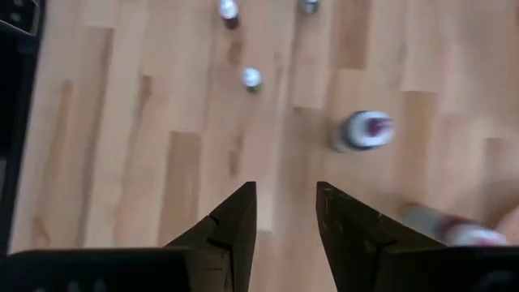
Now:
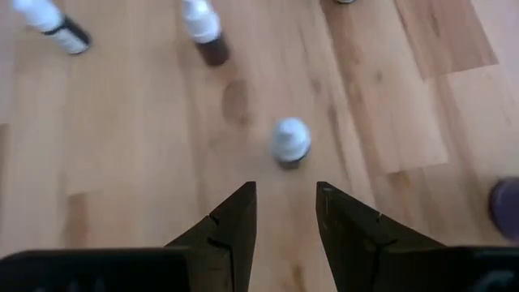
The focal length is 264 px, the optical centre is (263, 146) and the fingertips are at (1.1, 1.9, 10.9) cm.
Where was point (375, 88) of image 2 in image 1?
[304, 65]
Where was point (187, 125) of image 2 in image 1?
[208, 57]
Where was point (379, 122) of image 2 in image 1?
[300, 82]
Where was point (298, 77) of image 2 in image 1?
[269, 48]
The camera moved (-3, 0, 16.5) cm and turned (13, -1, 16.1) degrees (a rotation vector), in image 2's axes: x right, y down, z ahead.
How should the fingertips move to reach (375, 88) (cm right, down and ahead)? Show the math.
Same point in image 1: (304, 65)
Lens distortion: small
Corrected for the turn = (304, 65) rotated by (-13, 1, -16.1) degrees = (292, 118)
Disparity in x = 292 - 375 = -83 px
Pixels from centre = 292 - 263 = 29 px
Depth = (focal length · move right - pixels from centre · move ahead) / disparity = (264 · (-3) - 29 · 16.5) / (-83) = (-792 - 478.5) / (-83) = -1270.5 / (-83) = 15.3 cm
Right of the camera = (x - centre x) · depth / focal length = (375 - 263) · 15.3 / 264 = 6.5 cm
Down from the camera = (y - centre y) · depth / focal length = (88 - 146) · 15.3 / 264 = -3.4 cm
Offset = (right, down, depth) - fingertips = (6.5, -3.4, 15.3) - (1.1, 1.9, 10.9) = (5.4, -5.3, 4.4) cm
Between the fingers? no
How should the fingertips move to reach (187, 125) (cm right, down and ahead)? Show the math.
Same point in image 1: (208, 57)
Lens distortion: small, but the point shifts too little to triangulate reliably
Depth ≈ 16.1 cm
Right of the camera = (x - centre x) · depth / focal length = (187 - 263) · 16.1 / 264 = -4.6 cm
Down from the camera = (y - centre y) · depth / focal length = (125 - 146) · 16.1 / 264 = -1.3 cm
Offset = (right, down, depth) - fingertips = (-4.6, -1.3, 16.1) - (1.1, 1.9, 10.9) = (-5.7, -3.2, 5.2) cm
Between the fingers? no
